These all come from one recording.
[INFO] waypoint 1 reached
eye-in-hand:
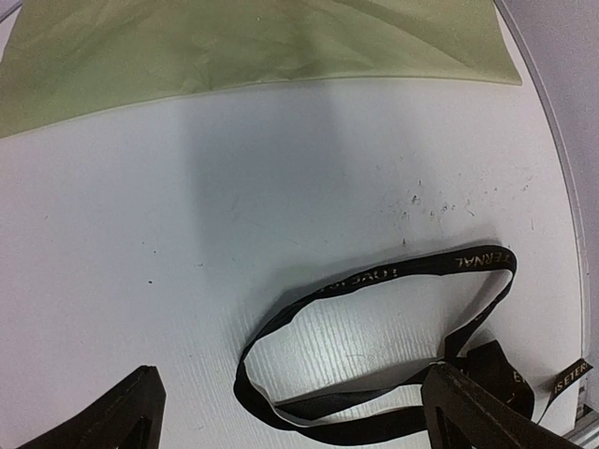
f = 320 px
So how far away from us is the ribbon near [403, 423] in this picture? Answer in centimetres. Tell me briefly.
23 centimetres or so.
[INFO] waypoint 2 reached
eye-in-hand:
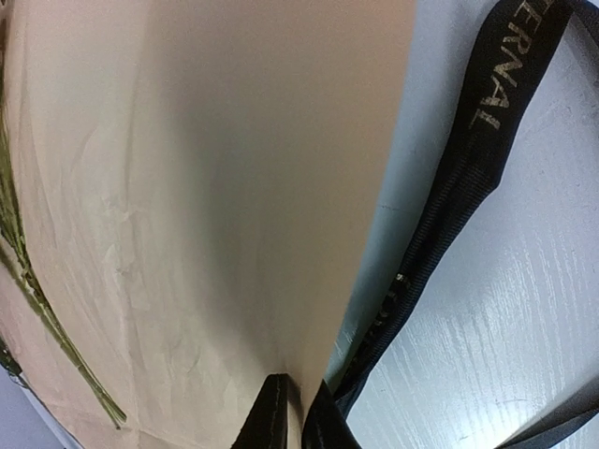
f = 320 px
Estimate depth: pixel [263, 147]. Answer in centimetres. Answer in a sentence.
I'd say 10 centimetres.
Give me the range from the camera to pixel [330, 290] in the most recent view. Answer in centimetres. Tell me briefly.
11 centimetres.
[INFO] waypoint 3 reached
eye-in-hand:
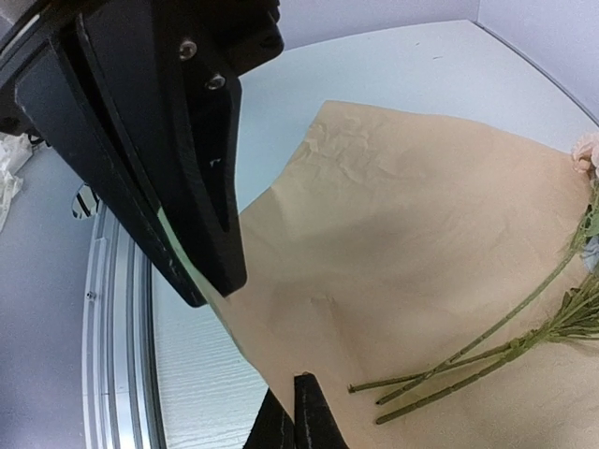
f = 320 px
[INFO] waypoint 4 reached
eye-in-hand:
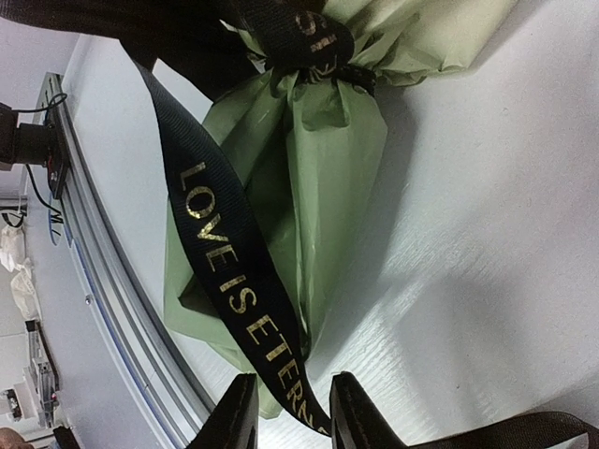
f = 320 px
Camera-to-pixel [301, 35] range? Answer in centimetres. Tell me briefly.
7 centimetres or so.
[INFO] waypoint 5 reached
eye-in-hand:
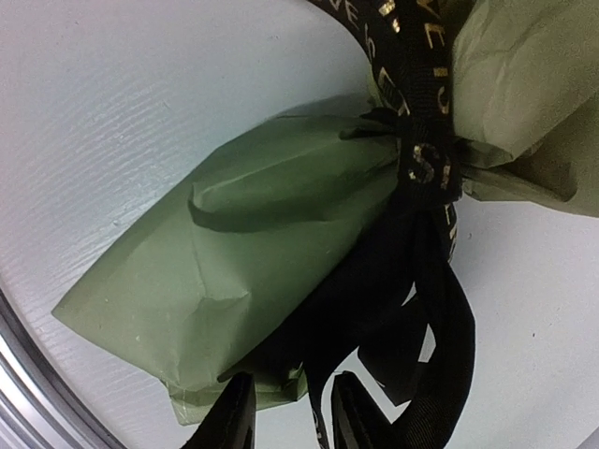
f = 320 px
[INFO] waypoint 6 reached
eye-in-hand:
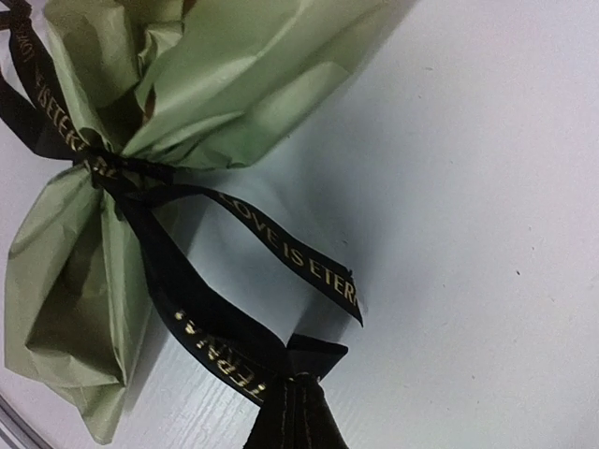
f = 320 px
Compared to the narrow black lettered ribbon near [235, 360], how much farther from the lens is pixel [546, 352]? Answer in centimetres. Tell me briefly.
Something like 6 centimetres.
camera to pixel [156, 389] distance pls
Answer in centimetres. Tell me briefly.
16 centimetres or so.
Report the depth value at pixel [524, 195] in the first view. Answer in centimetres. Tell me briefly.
Roughly 22 centimetres.
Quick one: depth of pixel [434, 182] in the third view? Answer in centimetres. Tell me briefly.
35 centimetres, roughly.
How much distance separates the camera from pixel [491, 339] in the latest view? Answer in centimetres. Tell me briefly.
Estimated at 16 centimetres.
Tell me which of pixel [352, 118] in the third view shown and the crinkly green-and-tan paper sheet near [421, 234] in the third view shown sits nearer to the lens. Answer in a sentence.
It looks like the crinkly green-and-tan paper sheet near [421, 234] in the third view shown is nearer.
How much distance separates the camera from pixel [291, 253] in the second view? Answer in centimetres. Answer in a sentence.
That's 11 centimetres.
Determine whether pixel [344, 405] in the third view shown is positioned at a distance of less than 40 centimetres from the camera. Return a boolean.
true
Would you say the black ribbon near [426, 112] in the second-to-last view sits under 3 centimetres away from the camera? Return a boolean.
false
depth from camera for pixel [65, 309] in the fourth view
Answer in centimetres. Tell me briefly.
39 centimetres.
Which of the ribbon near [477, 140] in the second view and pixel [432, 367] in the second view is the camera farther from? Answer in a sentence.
My answer is pixel [432, 367] in the second view.
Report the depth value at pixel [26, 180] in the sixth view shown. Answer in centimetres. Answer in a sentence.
That's 17 centimetres.
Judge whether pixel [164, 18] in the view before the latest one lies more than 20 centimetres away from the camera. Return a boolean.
false
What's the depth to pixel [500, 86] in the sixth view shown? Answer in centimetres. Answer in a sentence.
Its depth is about 18 centimetres.
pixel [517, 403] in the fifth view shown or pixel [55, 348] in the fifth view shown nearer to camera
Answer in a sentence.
Pixel [55, 348] in the fifth view shown is closer.
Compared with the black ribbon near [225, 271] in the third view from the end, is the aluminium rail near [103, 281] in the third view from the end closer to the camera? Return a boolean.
false
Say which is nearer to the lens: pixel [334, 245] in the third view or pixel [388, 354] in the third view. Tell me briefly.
Should be pixel [388, 354] in the third view.
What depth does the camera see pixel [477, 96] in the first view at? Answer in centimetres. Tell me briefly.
Looks like 23 centimetres.
